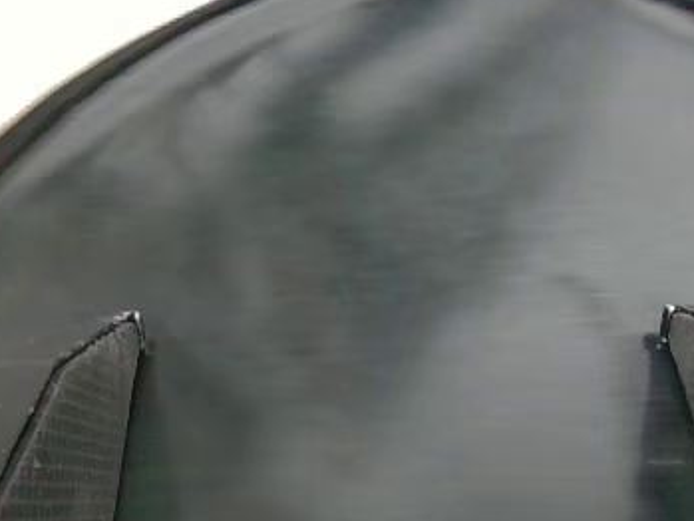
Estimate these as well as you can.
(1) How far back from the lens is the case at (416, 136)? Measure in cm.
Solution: 12.7 cm
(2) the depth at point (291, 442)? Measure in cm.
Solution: 10.1 cm
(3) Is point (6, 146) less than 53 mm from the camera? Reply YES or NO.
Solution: NO
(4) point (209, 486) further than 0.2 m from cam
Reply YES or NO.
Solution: NO
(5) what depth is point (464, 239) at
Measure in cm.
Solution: 11.7 cm
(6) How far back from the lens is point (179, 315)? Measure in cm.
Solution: 11.2 cm
